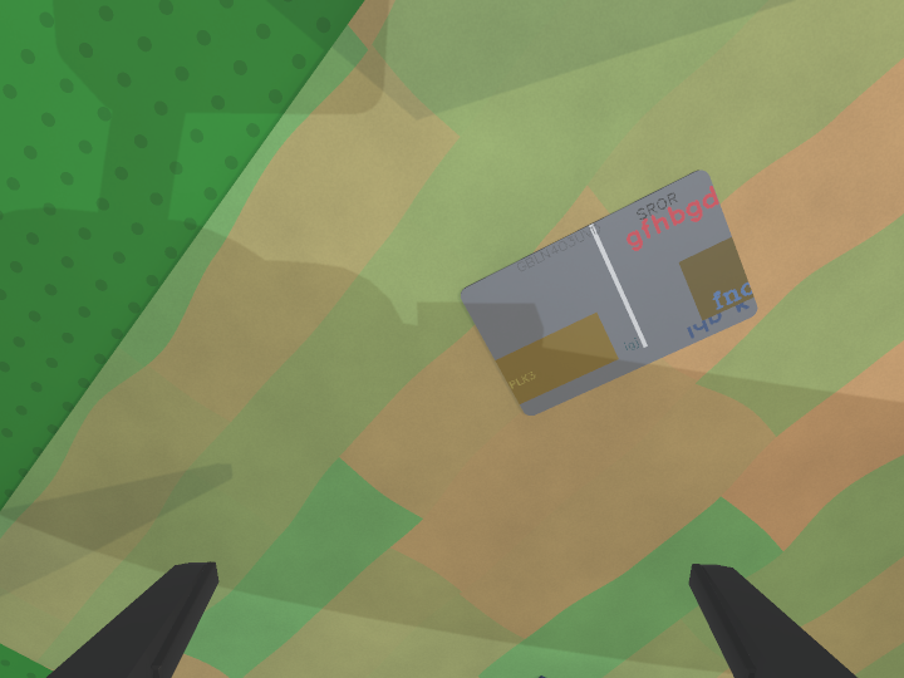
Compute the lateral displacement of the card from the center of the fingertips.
53mm right

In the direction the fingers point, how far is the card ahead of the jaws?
105mm

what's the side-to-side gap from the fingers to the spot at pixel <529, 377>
26mm right

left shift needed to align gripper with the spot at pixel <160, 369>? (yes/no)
Yes

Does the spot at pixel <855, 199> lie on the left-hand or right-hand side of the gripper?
Right

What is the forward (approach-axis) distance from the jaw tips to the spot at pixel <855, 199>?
105mm

